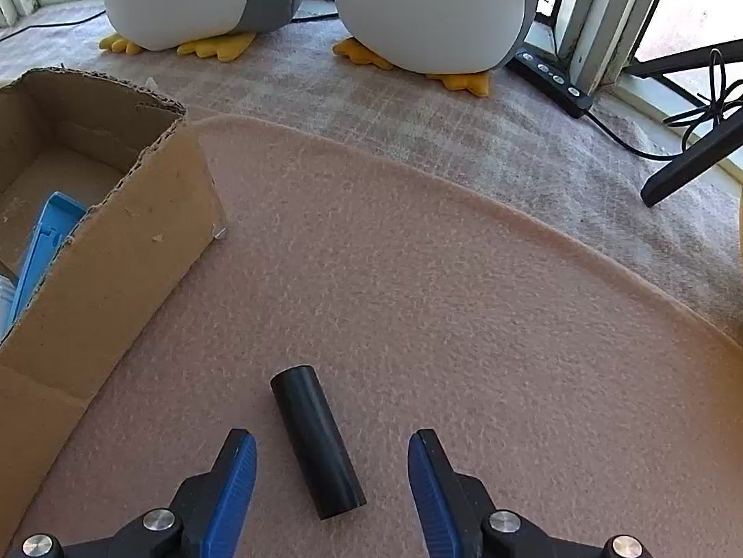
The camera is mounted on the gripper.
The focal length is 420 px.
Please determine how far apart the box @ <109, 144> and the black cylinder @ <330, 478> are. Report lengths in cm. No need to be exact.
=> approx. 19 cm
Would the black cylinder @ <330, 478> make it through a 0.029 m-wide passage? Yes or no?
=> yes
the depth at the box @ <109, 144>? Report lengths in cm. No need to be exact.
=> approx. 18 cm
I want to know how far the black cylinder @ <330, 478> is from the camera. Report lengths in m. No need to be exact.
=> approx. 0.13 m
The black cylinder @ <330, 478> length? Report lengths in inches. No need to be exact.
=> approx. 2 in
